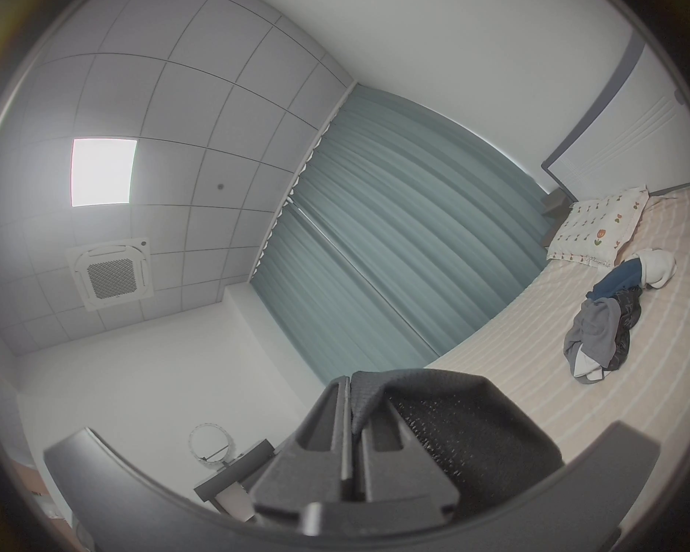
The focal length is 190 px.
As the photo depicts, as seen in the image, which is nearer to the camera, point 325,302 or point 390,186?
point 390,186

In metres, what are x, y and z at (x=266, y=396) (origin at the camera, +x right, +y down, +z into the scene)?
(-1.112, 1.690, 2.312)

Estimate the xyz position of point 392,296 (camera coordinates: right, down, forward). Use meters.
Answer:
(0.471, 0.203, 1.860)

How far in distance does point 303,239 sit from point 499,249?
209.6 centimetres

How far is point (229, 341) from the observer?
2.598 meters

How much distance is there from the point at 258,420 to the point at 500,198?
11.751 ft

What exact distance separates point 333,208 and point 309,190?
0.453 meters

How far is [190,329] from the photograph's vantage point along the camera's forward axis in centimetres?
236.5

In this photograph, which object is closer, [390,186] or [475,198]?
[475,198]

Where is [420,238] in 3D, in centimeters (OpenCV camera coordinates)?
(68.1, -34.0, 163.3)

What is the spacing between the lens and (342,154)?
191.0cm

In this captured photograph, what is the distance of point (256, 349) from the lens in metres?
2.556

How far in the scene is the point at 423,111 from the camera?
140.0 centimetres

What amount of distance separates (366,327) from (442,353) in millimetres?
845

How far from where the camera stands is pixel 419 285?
1705 mm

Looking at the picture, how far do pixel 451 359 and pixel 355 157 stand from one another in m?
2.062

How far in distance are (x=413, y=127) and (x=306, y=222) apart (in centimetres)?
158.4

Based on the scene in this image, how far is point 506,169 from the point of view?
3.765 ft

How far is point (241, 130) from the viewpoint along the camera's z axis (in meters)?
1.393

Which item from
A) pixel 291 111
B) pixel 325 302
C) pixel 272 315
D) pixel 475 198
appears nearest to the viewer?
pixel 475 198

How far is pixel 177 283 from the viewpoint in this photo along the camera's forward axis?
80.76 inches

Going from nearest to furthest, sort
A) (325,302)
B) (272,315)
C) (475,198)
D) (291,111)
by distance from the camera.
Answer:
(475,198) < (291,111) < (325,302) < (272,315)

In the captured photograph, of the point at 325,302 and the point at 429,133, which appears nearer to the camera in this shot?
the point at 429,133
